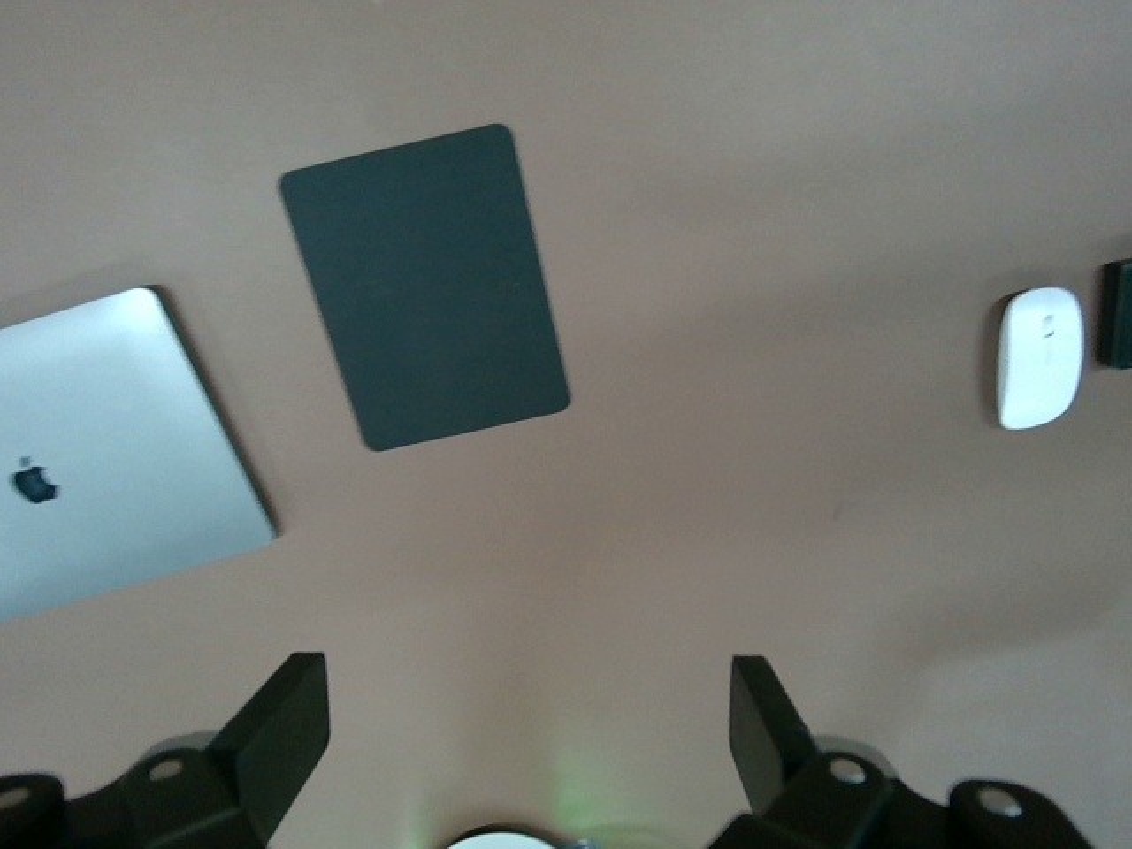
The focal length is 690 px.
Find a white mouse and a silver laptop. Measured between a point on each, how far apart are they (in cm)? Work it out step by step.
White mouse: pixel (1044, 322), depth ~ 51.0 cm
Silver laptop: pixel (124, 487), depth ~ 52.2 cm
Difference across the image ~ 70.9 cm
Depth difference = 52.2 - 51.0 = 1.2 cm
Distance = sqrt(difference across the image**2 + depth difference**2) = sqrt(70.9**2 + 1.2**2) = 70.9 cm
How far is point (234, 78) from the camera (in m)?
0.44
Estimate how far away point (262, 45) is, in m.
0.43
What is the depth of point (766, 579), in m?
0.60
